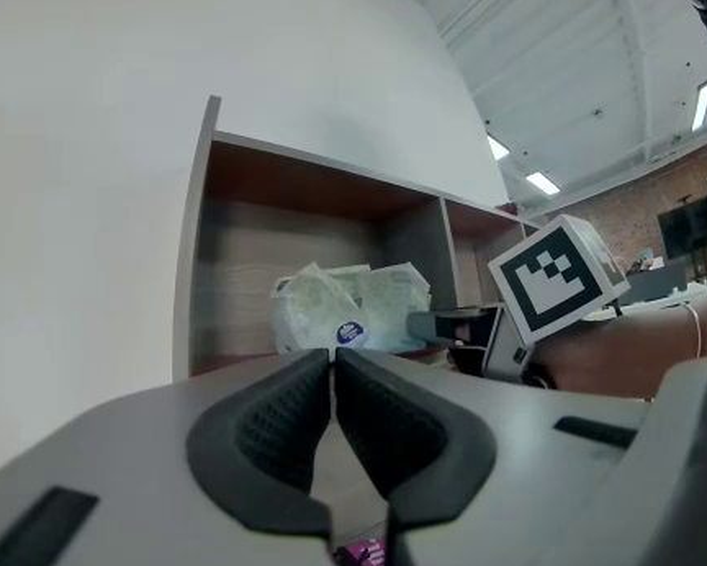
more distant of pixel (244, 90) / pixel (351, 108): pixel (351, 108)
pixel (393, 283) camera range (centimeters): 27.7
pixel (151, 360) distance from lens (centimeters): 23.6
pixel (316, 116) vs pixel (202, 318) nearer: pixel (202, 318)
pixel (439, 154) camera distance (centimeters): 61.3
